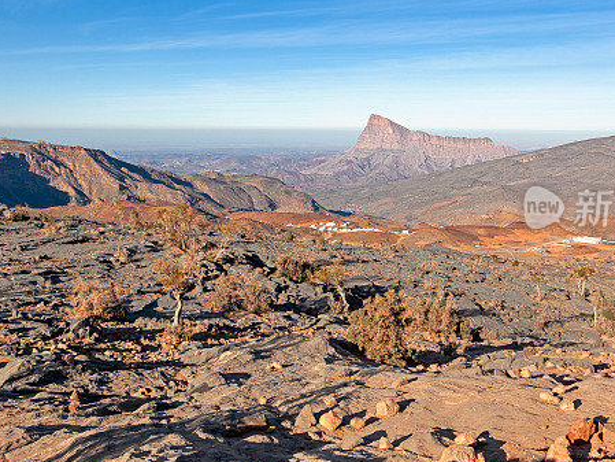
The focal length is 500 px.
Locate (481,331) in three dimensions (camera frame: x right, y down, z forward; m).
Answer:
(6.14, 3.55, 18.39)

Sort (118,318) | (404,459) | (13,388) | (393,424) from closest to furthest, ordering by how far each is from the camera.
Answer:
(404,459)
(393,424)
(13,388)
(118,318)

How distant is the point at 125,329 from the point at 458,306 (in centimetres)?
1428

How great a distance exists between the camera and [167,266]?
16.6 metres

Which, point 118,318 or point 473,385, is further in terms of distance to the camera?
point 118,318

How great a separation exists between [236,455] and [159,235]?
3262 cm

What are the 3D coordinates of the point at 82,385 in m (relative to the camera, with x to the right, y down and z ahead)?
(-4.64, 3.19, 10.18)

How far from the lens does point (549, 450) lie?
19.6ft

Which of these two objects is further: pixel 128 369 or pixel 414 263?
pixel 414 263

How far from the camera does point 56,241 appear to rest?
101ft

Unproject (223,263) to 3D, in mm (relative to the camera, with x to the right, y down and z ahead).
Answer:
(-4523, 1763, 26562)

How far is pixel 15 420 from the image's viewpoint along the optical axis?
7887mm

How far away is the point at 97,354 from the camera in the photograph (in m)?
12.5

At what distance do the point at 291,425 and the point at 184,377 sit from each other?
152 inches

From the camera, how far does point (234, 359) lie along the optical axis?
12.1 m

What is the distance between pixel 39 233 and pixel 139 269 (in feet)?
42.6

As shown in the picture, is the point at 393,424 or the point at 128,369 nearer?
the point at 393,424

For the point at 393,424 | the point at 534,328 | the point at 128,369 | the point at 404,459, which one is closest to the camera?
the point at 404,459

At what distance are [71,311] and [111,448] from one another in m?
10.9

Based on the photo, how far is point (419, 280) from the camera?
1154 inches

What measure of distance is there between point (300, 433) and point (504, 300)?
20310 mm

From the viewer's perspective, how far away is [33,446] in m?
6.84

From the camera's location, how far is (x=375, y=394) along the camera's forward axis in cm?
965
